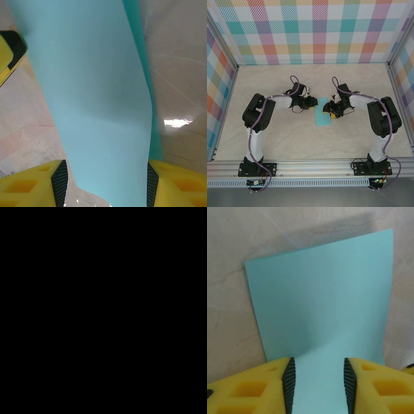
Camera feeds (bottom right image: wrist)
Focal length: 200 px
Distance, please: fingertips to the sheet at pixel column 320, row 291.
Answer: About 3.8 cm from the sheet at pixel column 320, row 291.
